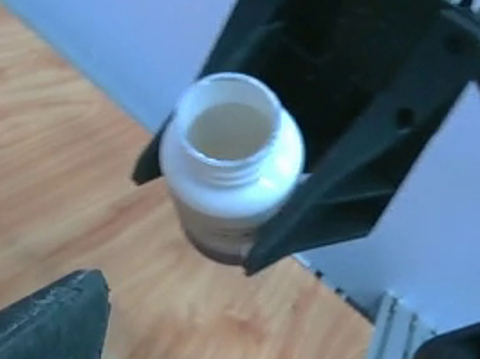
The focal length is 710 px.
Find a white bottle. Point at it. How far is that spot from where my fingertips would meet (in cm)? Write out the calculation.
Where the fingertips would meet: pixel (303, 296), depth: about 14.9 cm
White bottle: pixel (233, 143), depth: about 24.6 cm
Forward = object depth - fingertip depth = 24.6 - 14.9 = 9.7 cm
Right of the fingertips: about -2.5 cm
Down from the fingertips: about -4.1 cm
Straight-line distance = sqrt(forward^2 + right^2 + down^2) = sqrt(9.7^2 + (-2.5)^2 + (-4.1)^2) = 10.8 cm
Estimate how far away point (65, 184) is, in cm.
57.8
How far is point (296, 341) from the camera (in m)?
0.630
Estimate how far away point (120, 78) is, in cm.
82.9
